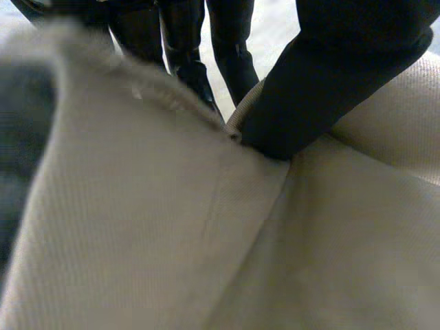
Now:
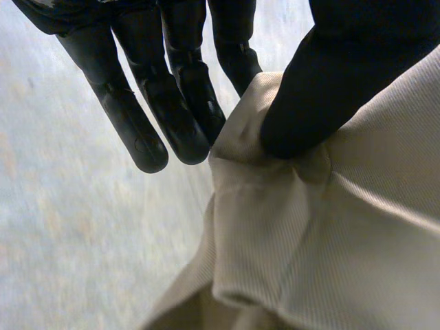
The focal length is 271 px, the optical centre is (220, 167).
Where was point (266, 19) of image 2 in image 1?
out of view
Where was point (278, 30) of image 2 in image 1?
out of view
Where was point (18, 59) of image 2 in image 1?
out of view
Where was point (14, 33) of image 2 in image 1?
out of view
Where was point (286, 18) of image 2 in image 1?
out of view
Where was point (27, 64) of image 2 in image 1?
out of view
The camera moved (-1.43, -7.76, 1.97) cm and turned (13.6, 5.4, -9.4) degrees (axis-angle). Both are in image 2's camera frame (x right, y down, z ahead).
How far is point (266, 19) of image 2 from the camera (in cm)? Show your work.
Same point in image 1: out of view, so can't triangulate
Depth by eye: about 84.8 cm
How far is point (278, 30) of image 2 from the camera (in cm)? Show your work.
Same point in image 1: out of view, so can't triangulate
Depth by eye: about 85.2 cm
